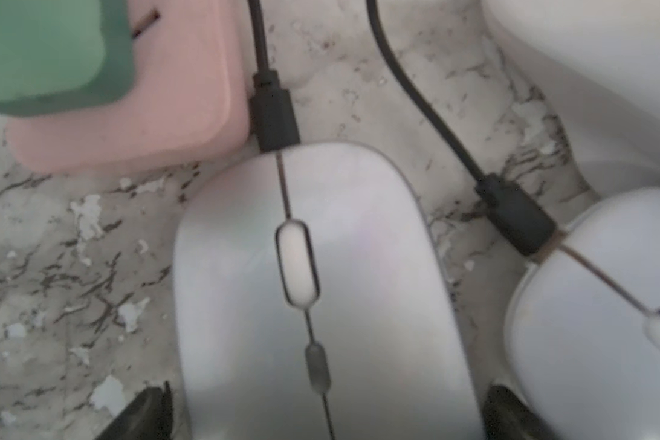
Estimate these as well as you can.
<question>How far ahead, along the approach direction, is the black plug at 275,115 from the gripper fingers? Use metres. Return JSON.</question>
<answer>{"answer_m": 0.030}</answer>
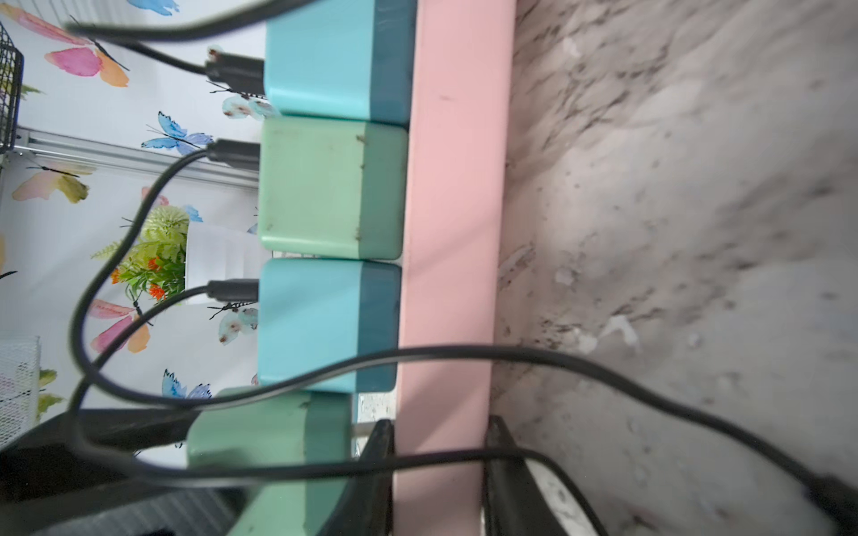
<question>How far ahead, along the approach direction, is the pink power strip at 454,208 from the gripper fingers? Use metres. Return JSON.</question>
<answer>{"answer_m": 0.012}</answer>
